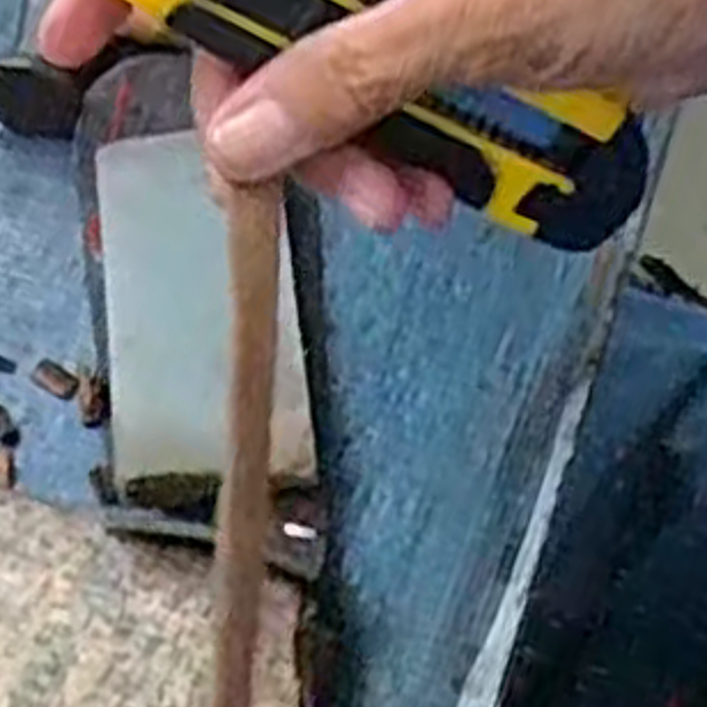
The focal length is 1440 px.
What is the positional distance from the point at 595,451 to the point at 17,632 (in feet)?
0.830

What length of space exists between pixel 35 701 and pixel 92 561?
0.035m

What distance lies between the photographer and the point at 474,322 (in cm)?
39.4

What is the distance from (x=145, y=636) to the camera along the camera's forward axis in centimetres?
32.9

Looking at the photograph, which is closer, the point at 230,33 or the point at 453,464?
the point at 230,33

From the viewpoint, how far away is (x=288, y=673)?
0.327 meters

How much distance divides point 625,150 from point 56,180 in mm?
172

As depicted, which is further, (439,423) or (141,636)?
(439,423)

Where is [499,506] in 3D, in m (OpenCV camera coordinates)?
(0.037, 0.039, 0.372)

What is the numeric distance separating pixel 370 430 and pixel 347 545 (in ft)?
0.106

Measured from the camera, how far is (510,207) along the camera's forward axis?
32.9 centimetres

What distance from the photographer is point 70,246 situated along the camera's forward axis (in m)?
0.405

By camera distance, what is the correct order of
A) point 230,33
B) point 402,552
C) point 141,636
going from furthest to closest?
point 402,552 → point 141,636 → point 230,33

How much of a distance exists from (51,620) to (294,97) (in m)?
0.138

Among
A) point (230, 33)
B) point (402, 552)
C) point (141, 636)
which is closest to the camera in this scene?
point (230, 33)

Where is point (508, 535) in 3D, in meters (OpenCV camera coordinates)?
(0.039, 0.046, 0.368)

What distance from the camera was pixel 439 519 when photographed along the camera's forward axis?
0.369m

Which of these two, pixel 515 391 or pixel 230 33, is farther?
pixel 515 391

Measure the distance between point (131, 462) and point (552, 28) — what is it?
0.508 feet

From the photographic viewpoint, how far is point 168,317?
0.368m

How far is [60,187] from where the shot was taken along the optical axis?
16.27 inches

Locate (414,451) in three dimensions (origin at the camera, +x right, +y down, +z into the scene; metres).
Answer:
(0.016, 0.025, 0.378)

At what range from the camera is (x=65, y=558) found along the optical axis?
0.338m
